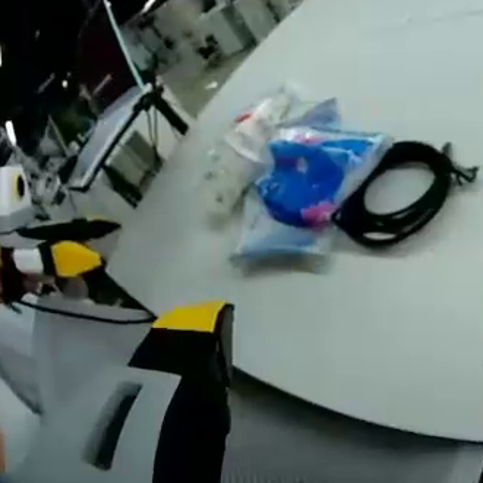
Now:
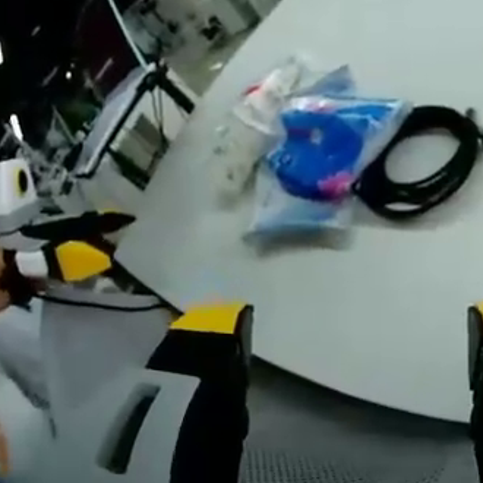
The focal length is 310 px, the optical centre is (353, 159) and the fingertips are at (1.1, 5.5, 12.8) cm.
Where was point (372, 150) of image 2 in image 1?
[352, 182]
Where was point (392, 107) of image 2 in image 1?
[373, 142]
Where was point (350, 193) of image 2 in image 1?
[330, 222]
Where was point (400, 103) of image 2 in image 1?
[380, 138]
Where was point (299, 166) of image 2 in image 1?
[285, 193]
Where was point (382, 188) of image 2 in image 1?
[361, 218]
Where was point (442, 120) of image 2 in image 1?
[420, 155]
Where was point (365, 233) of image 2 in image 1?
[343, 259]
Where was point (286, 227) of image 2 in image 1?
[270, 251]
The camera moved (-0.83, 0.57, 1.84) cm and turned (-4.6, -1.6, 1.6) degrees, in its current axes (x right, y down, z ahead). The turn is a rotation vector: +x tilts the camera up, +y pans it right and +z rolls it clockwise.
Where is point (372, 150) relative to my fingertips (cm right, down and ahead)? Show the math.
In image 1: (352, 182)
Lens distortion: small
Without the rotation = (352, 182) rotated by (4.6, 1.6, -1.6) degrees = (361, 157)
Parallax in x = 361 - 372 = -11 px
Pixels from centre = 361 - 353 = 8 px
Depth = (focal length * move right - pixels from centre * move ahead) / parallax = (310 * (-0.83) - 8 * 1.84) / (-11) = (-257.3 - 14.72) / (-11) = -272.02 / (-11) = 24.7 cm
Right of the camera = (x - centre x) * depth / focal length = (372 - 353) * 24.7 / 310 = 1.5 cm
Down from the camera = (y - centre y) * depth / focal length = (150 - 159) * 24.7 / 310 = -0.7 cm
Offset = (right, down, depth) - fingertips = (1.5, -0.7, 24.7) - (1.1, 5.5, 12.8) = (0.4, -6.2, 11.9) cm
If I closed now, would that point be between the fingertips? no
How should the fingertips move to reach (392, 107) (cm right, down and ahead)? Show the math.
In image 1: (373, 142)
Lens distortion: too large to triangulate
Estimated depth: about 25.8 cm
Right of the camera = (x - centre x) * depth / focal length = (392 - 353) * 25.8 / 310 = 3.2 cm
Down from the camera = (y - centre y) * depth / focal length = (107 - 159) * 25.8 / 310 = -4.3 cm
Offset = (right, down, depth) - fingertips = (3.2, -4.3, 25.8) - (1.1, 5.5, 12.8) = (2.1, -9.8, 13.0) cm
If I closed now, would that point be between the fingertips? no
